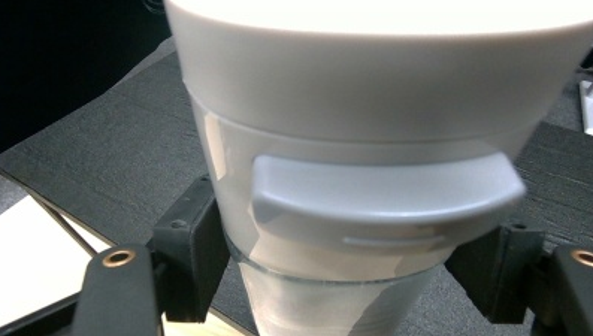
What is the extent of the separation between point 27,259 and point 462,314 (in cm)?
45.8

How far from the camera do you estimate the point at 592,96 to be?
1313 mm

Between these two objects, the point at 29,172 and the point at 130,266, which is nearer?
the point at 130,266

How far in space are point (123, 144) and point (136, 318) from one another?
267 mm

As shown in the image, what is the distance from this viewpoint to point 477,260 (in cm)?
7.9

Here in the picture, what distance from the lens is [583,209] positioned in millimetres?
235

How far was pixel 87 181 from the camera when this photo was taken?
257 mm

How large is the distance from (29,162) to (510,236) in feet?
1.109

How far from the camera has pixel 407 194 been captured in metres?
0.051

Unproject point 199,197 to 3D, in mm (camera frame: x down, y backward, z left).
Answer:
(8, -84, 25)

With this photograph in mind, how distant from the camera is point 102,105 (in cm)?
31.9

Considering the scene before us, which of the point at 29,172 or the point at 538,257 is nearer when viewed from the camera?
the point at 538,257

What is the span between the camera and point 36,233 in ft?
1.334

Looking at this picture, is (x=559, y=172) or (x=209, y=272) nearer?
(x=209, y=272)

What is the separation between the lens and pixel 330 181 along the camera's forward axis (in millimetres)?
51

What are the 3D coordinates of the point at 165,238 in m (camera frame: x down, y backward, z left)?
(0.015, -0.071, 0.029)

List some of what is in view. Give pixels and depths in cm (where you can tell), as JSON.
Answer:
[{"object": "container", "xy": [360, 139]}, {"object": "black table", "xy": [97, 153], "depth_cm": 27.7}]
